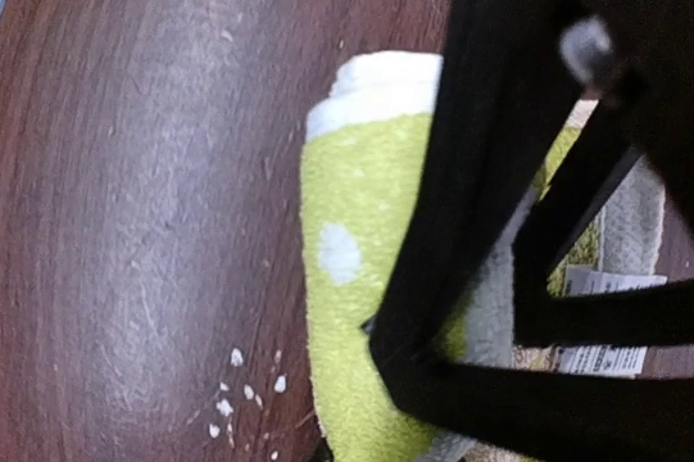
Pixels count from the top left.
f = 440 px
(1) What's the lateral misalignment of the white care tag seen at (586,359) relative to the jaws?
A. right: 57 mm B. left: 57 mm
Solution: A
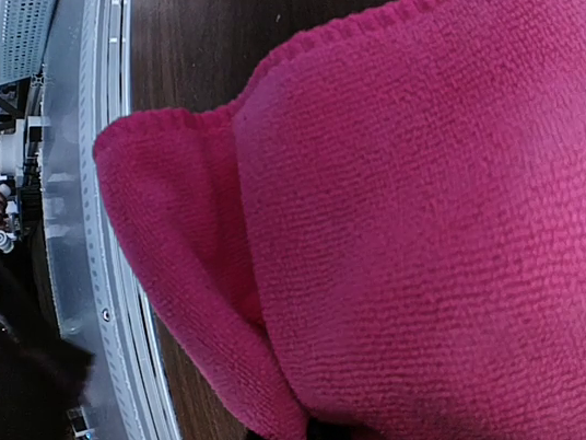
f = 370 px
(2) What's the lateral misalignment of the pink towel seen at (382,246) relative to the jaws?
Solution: right: 14 mm
